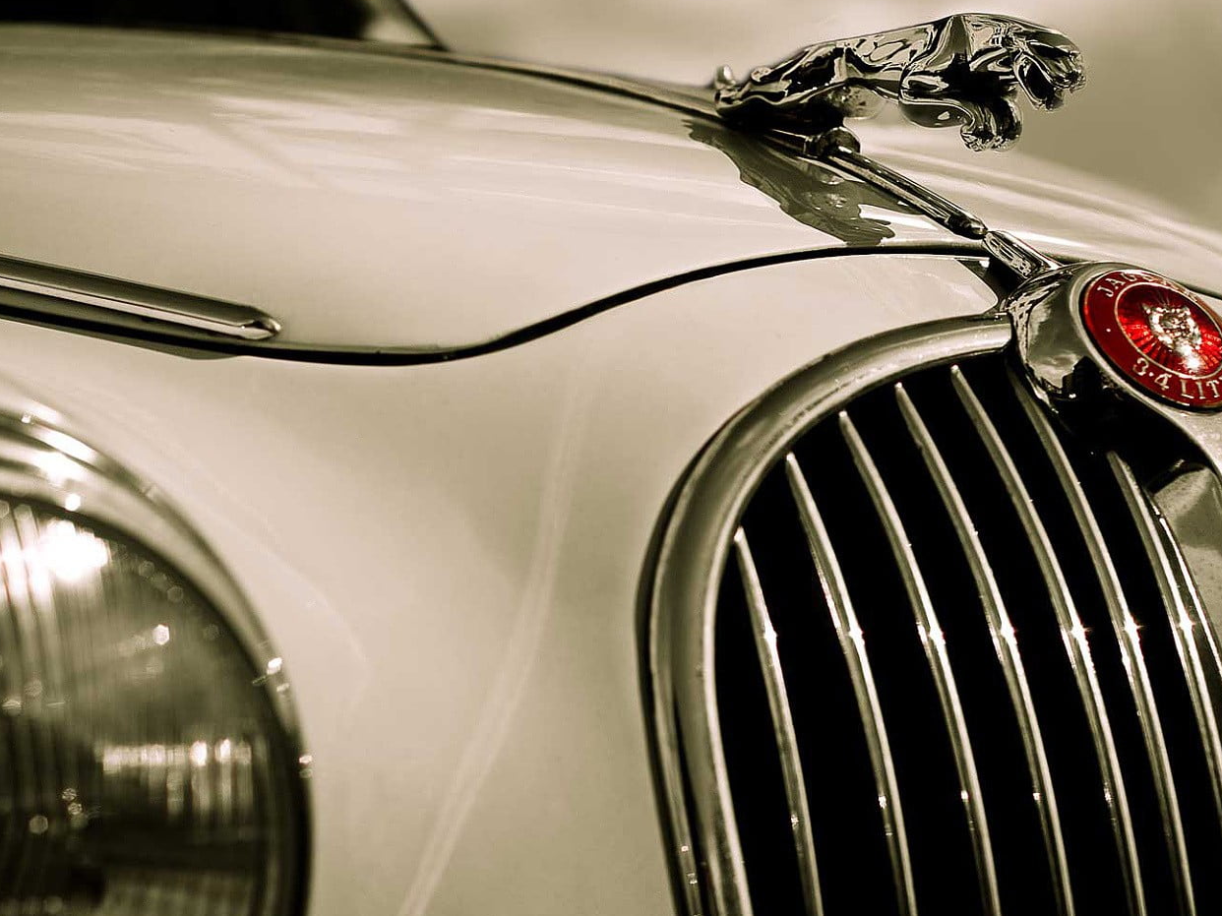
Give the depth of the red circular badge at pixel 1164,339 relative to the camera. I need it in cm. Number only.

64.9

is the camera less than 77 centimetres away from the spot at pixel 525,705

Yes

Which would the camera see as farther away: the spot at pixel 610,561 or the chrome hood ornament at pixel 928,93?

chrome hood ornament at pixel 928,93

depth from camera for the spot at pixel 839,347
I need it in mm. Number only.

627

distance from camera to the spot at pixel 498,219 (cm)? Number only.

63.4

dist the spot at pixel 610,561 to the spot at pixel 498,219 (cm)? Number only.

12.5

